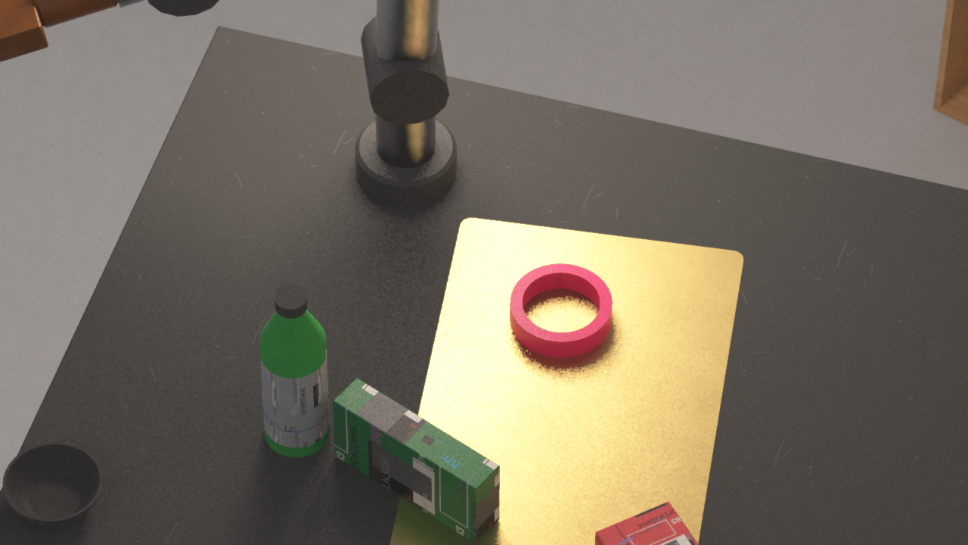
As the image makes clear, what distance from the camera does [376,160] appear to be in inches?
162.97

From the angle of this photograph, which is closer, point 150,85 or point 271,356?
point 271,356

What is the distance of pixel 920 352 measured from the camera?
13.210 feet

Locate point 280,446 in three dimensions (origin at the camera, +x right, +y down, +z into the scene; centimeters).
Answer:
(-19.2, 16.4, 393.1)

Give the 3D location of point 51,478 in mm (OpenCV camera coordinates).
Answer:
(-408, 194, 3916)

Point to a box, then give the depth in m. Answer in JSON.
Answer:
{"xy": [417, 460], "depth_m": 3.845}

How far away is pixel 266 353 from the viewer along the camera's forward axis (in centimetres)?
384.0

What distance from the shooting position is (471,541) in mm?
3874

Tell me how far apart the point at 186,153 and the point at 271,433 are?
1.288ft

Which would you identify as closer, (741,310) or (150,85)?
(741,310)

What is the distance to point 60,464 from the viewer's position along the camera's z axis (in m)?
3.92

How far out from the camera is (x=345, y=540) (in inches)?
152.59

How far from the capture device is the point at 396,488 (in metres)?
3.90

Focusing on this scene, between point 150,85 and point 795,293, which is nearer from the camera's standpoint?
point 795,293

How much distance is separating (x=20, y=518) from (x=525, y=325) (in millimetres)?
521

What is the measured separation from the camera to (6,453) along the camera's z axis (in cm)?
514.3

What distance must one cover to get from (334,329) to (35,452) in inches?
12.91

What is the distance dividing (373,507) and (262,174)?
0.44m
